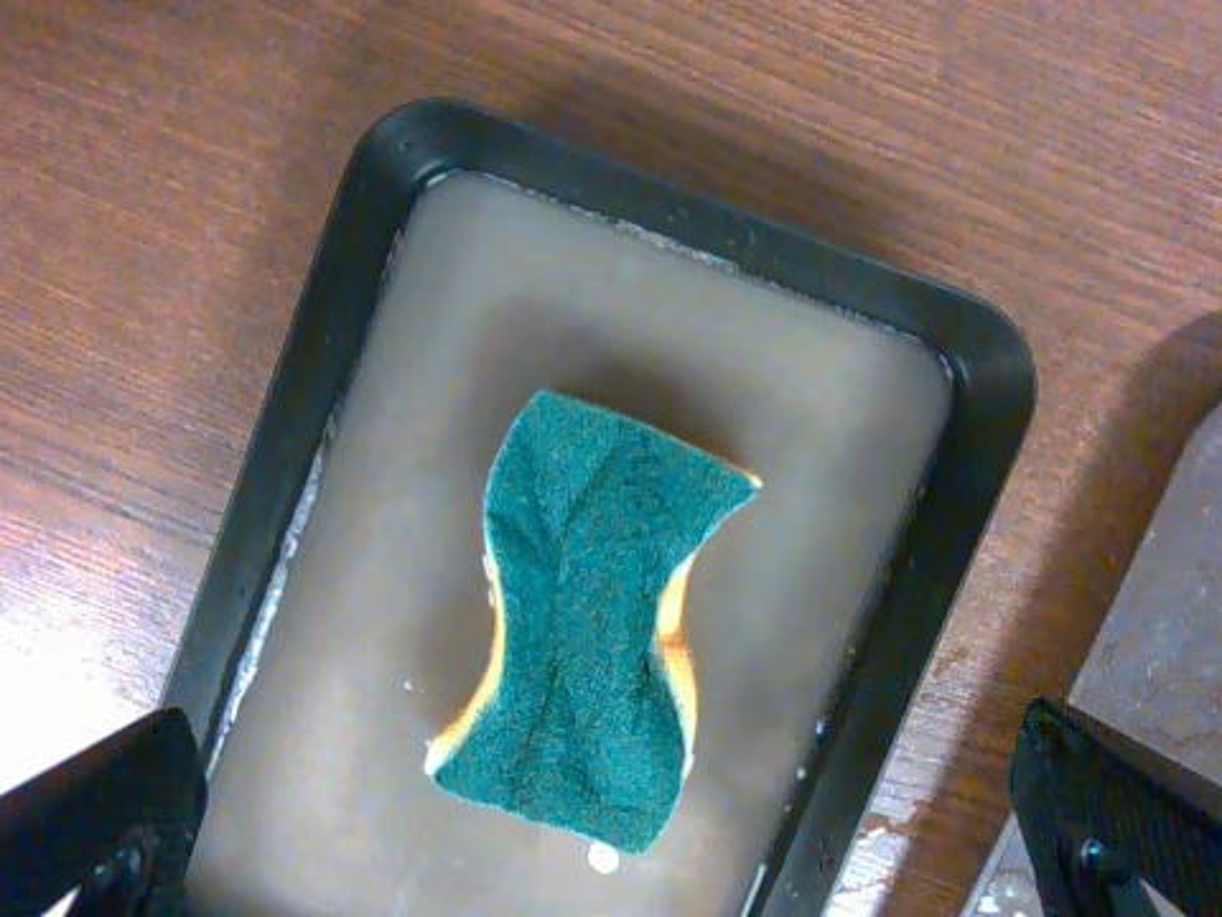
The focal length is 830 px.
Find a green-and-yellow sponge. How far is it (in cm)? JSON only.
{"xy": [563, 750], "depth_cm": 22.8}
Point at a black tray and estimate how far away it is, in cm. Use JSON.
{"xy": [439, 138], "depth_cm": 22.4}
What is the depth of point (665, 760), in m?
0.226
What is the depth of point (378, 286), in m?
0.249
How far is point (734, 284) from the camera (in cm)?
24.8
